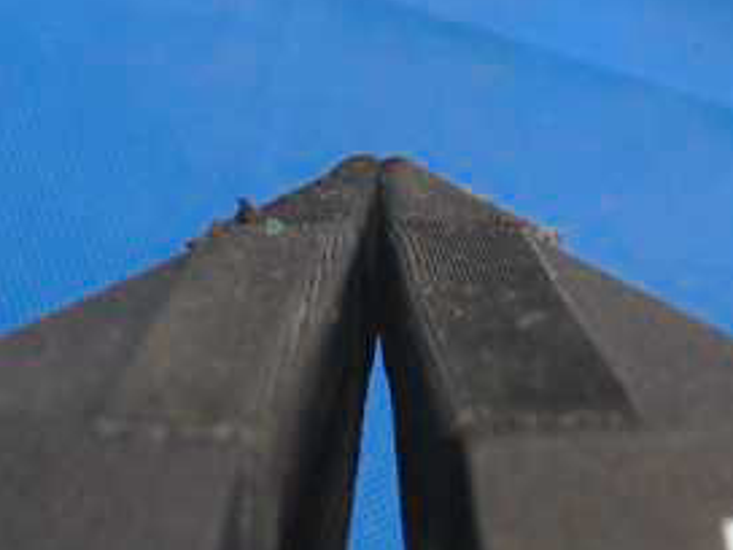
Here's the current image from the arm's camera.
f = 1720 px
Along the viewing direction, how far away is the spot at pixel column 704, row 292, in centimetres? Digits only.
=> 27.0
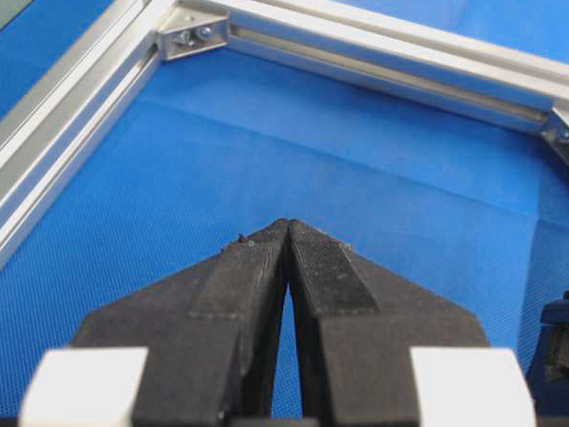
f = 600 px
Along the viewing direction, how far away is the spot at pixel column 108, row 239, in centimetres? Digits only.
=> 26.1
